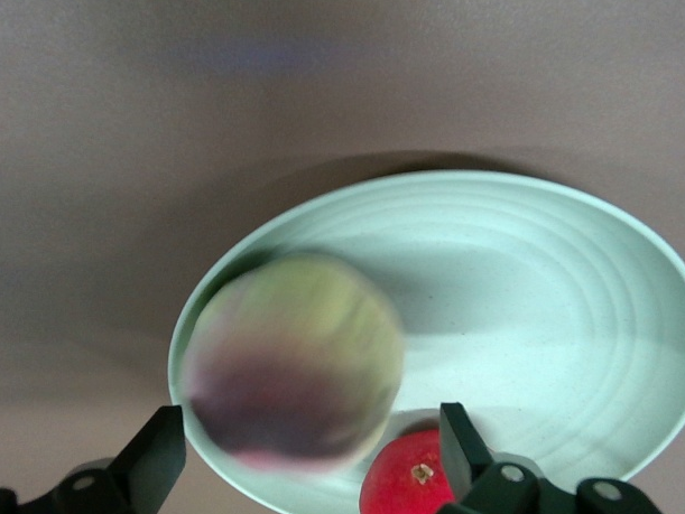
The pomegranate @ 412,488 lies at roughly 0.192 metres from the camera.
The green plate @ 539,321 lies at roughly 0.187 metres from the camera.
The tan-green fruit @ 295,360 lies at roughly 0.134 metres from the camera.
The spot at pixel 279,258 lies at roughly 0.163 metres from the camera.
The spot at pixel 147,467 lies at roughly 0.120 metres from the camera.
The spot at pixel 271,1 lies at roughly 0.132 metres from the camera.
